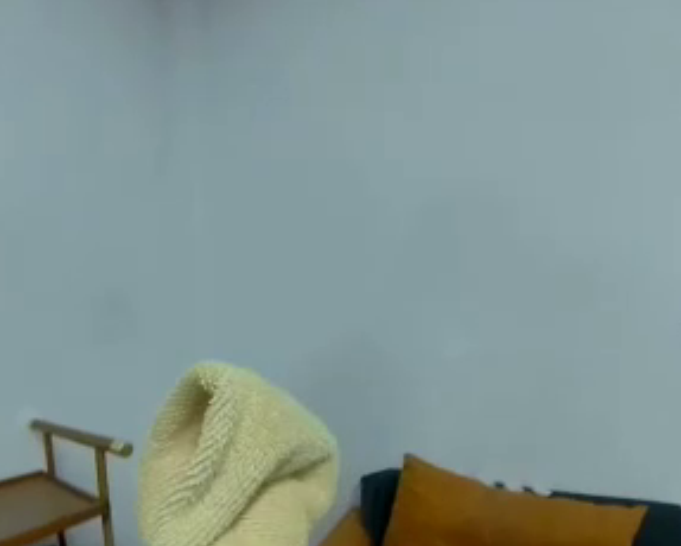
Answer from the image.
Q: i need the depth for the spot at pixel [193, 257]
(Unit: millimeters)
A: 1155 millimetres.
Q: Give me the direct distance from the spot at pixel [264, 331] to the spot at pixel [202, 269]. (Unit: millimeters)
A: 311 millimetres.
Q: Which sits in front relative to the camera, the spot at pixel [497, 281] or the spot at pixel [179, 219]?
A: The spot at pixel [497, 281].
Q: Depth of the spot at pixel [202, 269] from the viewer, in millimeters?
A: 1139 millimetres.
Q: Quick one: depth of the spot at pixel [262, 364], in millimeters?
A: 1027 millimetres.
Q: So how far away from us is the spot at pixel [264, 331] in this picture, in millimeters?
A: 1043 millimetres.
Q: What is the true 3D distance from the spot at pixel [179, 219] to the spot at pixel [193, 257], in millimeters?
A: 151 millimetres.
